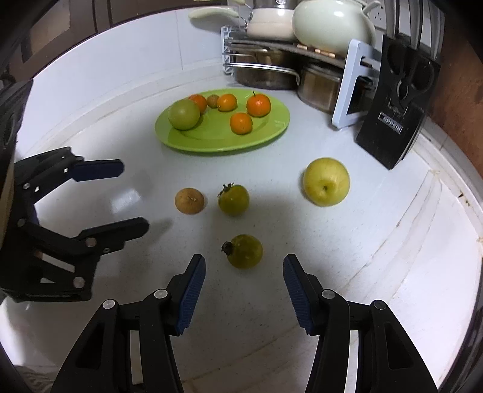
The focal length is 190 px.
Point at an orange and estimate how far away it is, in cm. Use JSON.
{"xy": [240, 121], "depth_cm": 23.5}
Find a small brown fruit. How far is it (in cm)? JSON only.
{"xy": [188, 199], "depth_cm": 16.6}
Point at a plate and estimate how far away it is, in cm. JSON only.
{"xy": [212, 134], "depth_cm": 25.8}
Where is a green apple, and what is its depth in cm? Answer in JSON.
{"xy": [326, 178], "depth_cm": 16.0}
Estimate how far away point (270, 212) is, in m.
0.185
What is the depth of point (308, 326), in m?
0.065
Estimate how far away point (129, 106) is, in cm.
37.8
